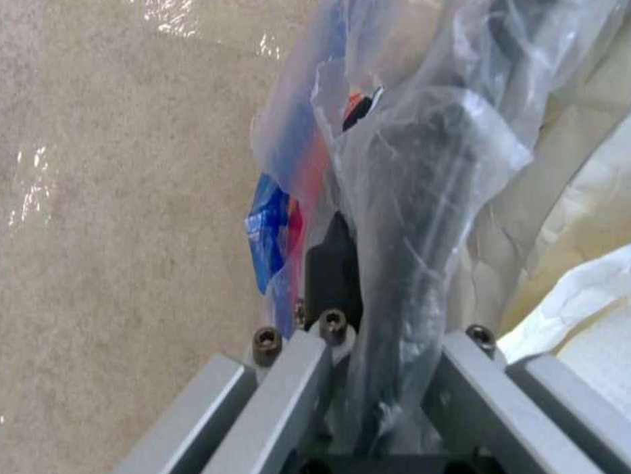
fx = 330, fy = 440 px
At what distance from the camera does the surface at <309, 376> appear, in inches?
3.2in
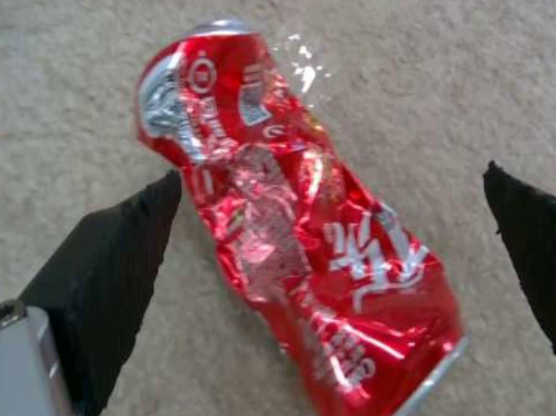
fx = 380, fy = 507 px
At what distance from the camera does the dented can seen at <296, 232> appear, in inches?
5.3in
